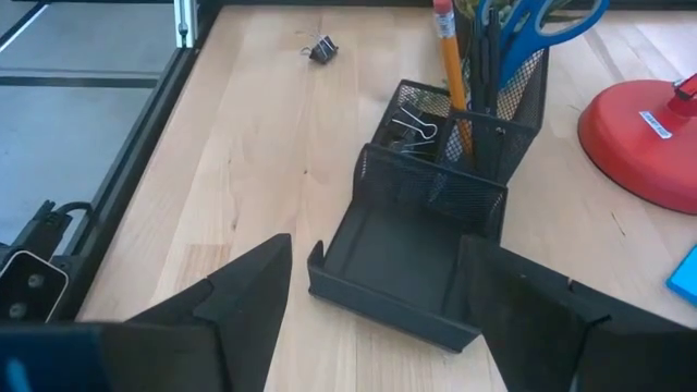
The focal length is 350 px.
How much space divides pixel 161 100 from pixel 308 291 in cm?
26.4

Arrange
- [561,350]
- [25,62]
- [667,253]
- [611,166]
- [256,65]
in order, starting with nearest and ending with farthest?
1. [561,350]
2. [667,253]
3. [611,166]
4. [256,65]
5. [25,62]

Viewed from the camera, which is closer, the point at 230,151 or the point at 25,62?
the point at 230,151

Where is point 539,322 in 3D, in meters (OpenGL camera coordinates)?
(0.037, -0.025, -0.068)

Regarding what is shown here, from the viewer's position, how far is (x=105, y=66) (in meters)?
1.790

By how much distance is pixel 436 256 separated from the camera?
10.31 inches

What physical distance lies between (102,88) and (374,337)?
1973 mm

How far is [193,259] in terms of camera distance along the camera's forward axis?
0.263 m

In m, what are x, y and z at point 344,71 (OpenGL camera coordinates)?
(-0.002, 0.140, -0.398)

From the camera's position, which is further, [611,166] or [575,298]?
[611,166]

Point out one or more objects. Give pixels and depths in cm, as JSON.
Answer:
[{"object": "small black binder clip", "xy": [321, 49], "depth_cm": 40.3}, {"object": "orange pencil", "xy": [447, 44], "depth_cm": 16.0}]

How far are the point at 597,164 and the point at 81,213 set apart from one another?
44.7 centimetres

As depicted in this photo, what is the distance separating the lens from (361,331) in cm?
23.2

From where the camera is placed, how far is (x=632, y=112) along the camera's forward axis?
321mm

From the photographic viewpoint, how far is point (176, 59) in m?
0.413

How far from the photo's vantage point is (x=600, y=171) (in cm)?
31.5

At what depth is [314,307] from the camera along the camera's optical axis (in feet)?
0.792

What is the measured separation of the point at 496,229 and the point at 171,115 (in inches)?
12.74
